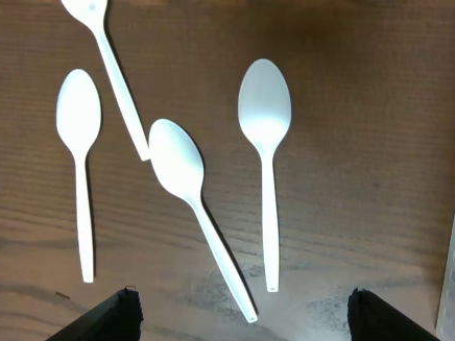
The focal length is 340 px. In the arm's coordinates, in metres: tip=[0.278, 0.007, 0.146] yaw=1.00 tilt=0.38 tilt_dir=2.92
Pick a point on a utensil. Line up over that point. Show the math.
Utensil: pixel (264, 100)
Spot straight below the gripper: (267, 213)
Gap right in the picture ≈ -0.003 m
Gap up in the picture ≈ 0.081 m
Picture right, in the arm's axes = (cos(yaw), sin(yaw)) = (cos(1.00), sin(1.00)) = (0.540, 0.841)
Picture up, in the arm's axes = (-sin(yaw), cos(yaw)) = (-0.841, 0.540)
Move = gap right × picture right + gap up × picture up = -0.003 × (0.540, 0.841) + 0.081 × (-0.841, 0.540) = (-0.070, 0.041) m
New position = tip + move = (0.278, 0.007) + (-0.070, 0.041) = (0.208, 0.048) m
Length of the move = √((-0.070)² + 0.041²) = 0.081 m
Already lined up (within 0.02 m)? 0.081 ≥ 0.02, so no
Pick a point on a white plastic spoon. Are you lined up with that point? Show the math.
White plastic spoon: pixel (78, 103)
Spot straight below the gripper: (267, 213)
Gap right in the picture ≈ -0.147 m
Gap up in the picture ≈ 0.080 m
Picture right, in the arm's axes = (cos(yaw), sin(yaw)) = (cos(1.00), sin(1.00)) = (0.540, 0.841)
Picture up, in the arm's axes = (-sin(yaw), cos(yaw)) = (-0.841, 0.540)
Move = gap right × picture right + gap up × picture up = -0.147 × (0.540, 0.841) + 0.080 × (-0.841, 0.540) = (-0.147, -0.080) m
New position = tip + move = (0.278, 0.007) + (-0.147, -0.080) = (0.131, -0.073) m
Length of the move = √((-0.147)² + (-0.080)²) = 0.167 m
Lined up (within 0.02 m)? 0.167 ≥ 0.02, so no
